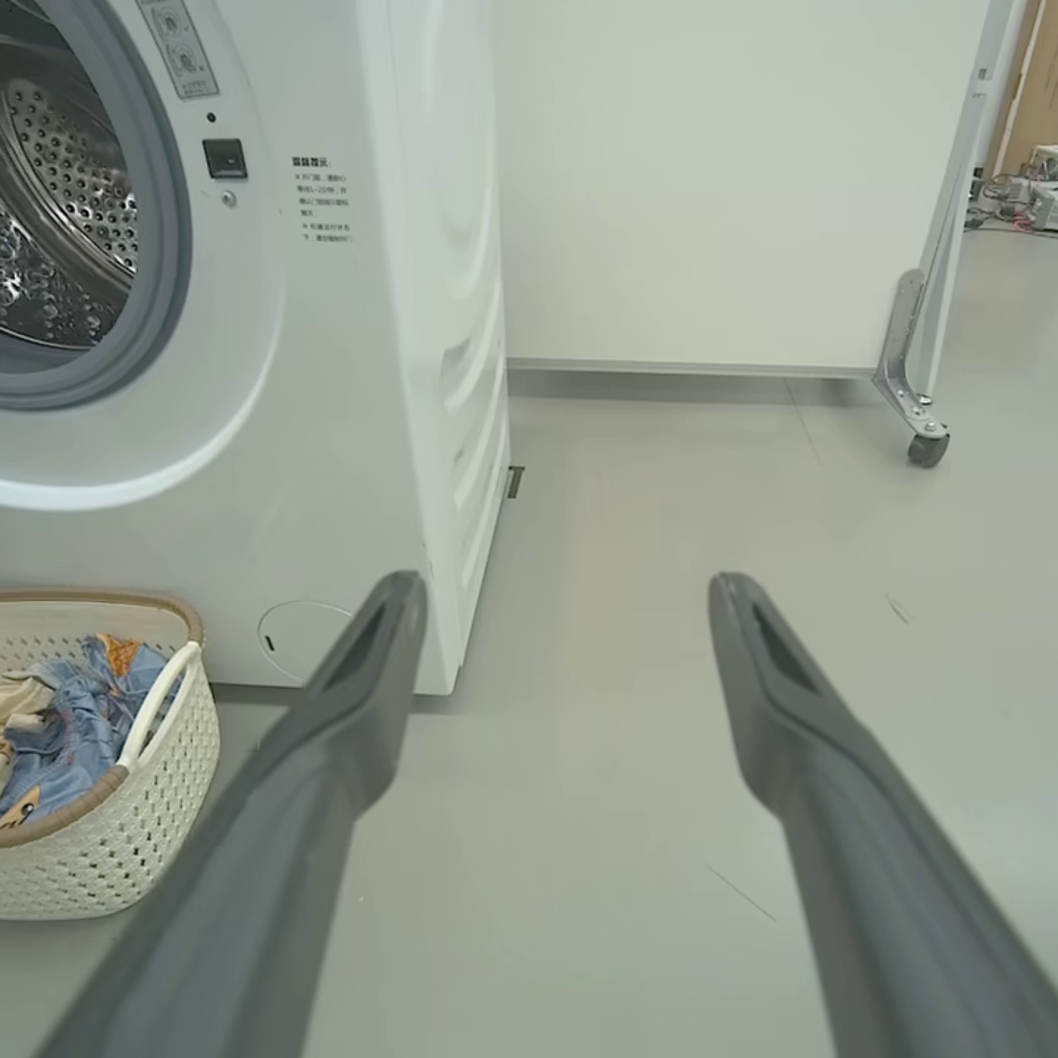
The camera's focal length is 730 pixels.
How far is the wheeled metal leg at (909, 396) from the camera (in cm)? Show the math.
Physical size ≈ 25.2 cm
Edges: (894, 298), (920, 466)
Size in pixels = √((920 - 894)² + (466 - 298)²) = 170 px
Depth = focal length · physical size / size in pixels = 730 · 25.2 / 170 = 108.2 cm
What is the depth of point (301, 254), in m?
0.42
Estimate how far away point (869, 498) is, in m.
0.97
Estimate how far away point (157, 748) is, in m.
0.48
